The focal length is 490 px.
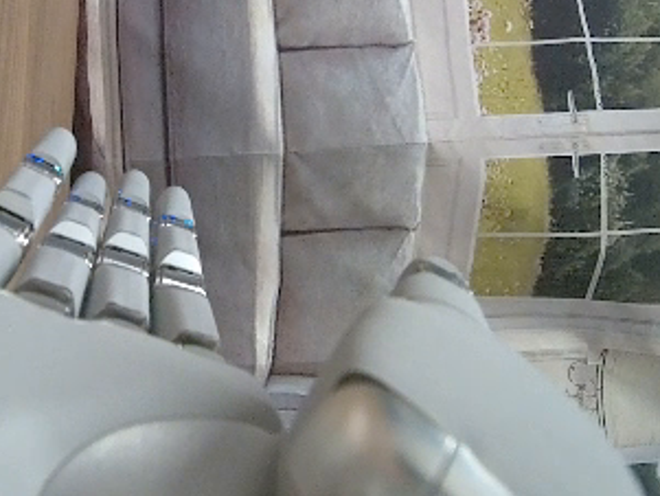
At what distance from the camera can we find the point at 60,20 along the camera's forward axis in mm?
378

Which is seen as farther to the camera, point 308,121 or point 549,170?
point 549,170

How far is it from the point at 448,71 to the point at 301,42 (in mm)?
158

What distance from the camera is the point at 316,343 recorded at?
22.76 inches

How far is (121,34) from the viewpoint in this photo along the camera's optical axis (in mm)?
463

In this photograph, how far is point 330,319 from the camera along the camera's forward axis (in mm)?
582

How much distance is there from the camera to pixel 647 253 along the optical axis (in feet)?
2.038

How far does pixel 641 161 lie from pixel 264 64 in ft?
1.347

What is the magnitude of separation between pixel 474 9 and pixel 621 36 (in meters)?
0.162

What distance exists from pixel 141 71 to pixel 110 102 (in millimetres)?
44

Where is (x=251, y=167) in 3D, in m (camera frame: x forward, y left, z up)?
(0.506, 0.085, 0.078)

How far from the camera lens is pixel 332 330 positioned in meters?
0.584

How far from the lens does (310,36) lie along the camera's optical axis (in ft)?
1.688

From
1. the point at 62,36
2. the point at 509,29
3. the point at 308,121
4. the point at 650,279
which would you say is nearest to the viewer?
the point at 62,36

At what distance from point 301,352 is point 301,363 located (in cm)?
1.1

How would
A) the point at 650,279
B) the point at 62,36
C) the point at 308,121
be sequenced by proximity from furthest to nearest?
the point at 650,279
the point at 308,121
the point at 62,36

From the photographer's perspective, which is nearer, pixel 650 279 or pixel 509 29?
pixel 509 29

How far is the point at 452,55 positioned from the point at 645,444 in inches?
18.93

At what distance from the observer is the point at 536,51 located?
581 millimetres

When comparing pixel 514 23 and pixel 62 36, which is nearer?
pixel 62 36

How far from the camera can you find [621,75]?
605 millimetres

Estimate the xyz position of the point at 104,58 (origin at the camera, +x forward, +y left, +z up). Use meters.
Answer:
(0.457, 0.233, 0.182)

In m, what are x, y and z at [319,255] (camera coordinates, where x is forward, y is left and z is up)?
(0.564, 0.017, -0.007)
